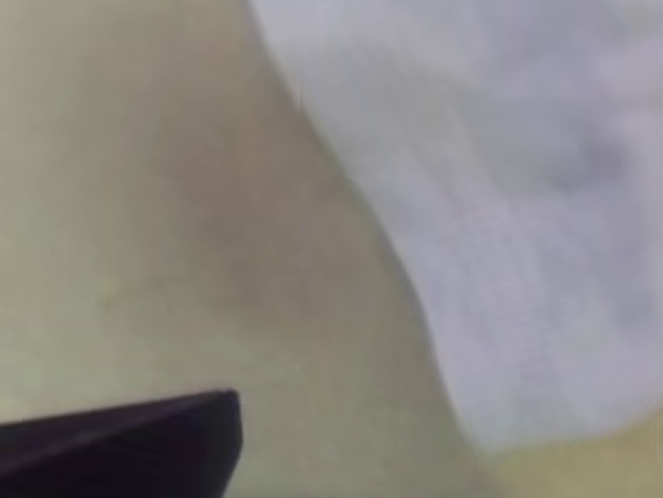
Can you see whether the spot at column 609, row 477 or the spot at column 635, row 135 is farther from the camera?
My answer is the spot at column 609, row 477.
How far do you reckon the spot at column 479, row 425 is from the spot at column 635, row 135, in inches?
Approximately 2.6 in.
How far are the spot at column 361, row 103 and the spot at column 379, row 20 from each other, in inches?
They're about 0.5 in apart.
